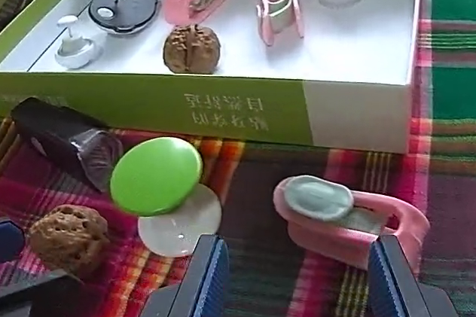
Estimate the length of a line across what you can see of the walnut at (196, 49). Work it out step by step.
Real size ≈ 2.8 cm
Endpoints: (163, 49), (220, 49)
Size in the image = 220 − 163 = 57 px
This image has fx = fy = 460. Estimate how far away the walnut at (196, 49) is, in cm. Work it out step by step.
Distance = focal length × real size ÷ size in the image = 460 × 2.8 ÷ 57 = 22.6 cm
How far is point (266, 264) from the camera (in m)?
0.16
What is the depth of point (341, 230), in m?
0.14
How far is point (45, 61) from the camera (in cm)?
27.3
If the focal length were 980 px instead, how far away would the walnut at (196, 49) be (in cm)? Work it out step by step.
Distance = focal length × real size ÷ size in the image = 980 × 2.8 ÷ 57 = 48.1 cm
